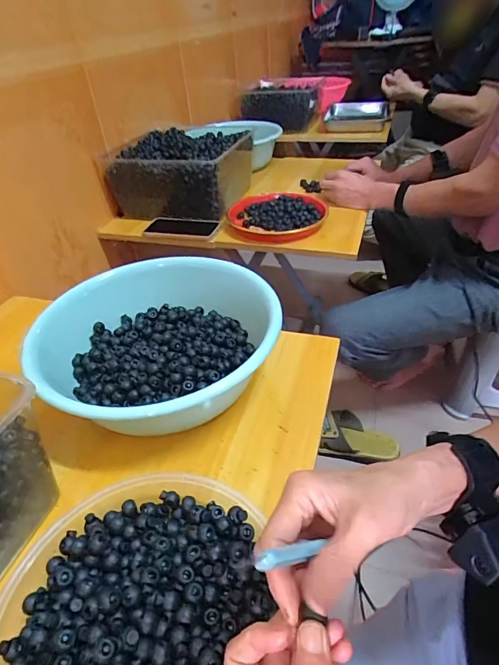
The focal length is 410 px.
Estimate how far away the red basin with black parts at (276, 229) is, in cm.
90.8
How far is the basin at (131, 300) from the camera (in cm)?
52.1
